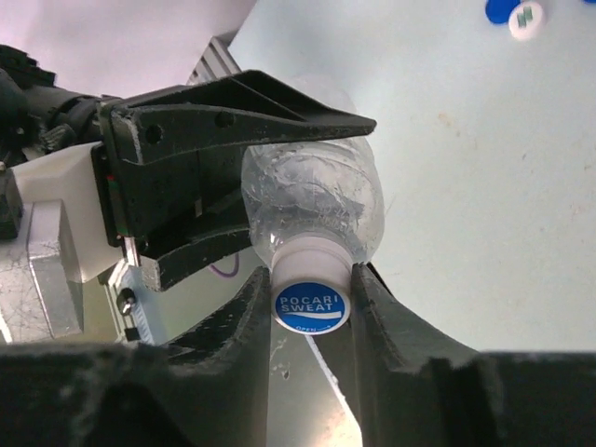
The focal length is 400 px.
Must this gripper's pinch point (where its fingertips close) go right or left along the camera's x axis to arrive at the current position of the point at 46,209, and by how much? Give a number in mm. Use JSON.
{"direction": "left", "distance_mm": 97}

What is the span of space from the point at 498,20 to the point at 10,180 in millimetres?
420

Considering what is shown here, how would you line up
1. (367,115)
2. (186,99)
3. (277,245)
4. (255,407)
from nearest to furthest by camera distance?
1. (255,407)
2. (277,245)
3. (186,99)
4. (367,115)

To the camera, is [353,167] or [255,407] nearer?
[255,407]

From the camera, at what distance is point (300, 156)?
18.1 cm

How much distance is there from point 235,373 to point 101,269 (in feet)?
0.468

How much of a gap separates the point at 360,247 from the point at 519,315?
0.266m

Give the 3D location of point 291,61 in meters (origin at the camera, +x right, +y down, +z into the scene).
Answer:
(-0.008, -0.231, 0.573)

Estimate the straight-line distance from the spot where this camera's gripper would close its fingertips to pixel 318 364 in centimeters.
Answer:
38.2

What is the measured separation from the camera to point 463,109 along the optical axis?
1.313 feet

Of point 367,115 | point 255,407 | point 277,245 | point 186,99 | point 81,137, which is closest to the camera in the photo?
point 255,407

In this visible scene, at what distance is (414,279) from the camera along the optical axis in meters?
0.423

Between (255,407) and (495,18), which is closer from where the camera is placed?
(255,407)

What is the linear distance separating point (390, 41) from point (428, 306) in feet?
1.005

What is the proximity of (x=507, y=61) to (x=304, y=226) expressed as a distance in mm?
331

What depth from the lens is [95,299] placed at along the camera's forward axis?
913 millimetres

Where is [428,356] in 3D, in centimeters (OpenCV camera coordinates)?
(2.2, 2.3, 6.7)

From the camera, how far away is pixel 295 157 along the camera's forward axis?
0.182 m

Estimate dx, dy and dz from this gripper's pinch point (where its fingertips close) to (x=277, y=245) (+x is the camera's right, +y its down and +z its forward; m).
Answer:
(-0.014, -0.009, 0.013)

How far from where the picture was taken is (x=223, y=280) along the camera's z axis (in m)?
0.635

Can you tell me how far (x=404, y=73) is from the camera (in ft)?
1.473

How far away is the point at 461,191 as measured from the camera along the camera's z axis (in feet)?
1.301

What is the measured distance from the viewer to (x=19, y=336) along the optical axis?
142 millimetres

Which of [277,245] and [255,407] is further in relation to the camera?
[277,245]

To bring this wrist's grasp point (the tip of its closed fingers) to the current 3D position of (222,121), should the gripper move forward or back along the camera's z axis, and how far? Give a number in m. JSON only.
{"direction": "forward", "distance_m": 0.033}

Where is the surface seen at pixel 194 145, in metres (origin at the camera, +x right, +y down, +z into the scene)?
(-0.045, -0.034, 0.177)

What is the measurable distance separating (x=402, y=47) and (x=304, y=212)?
36.8 cm
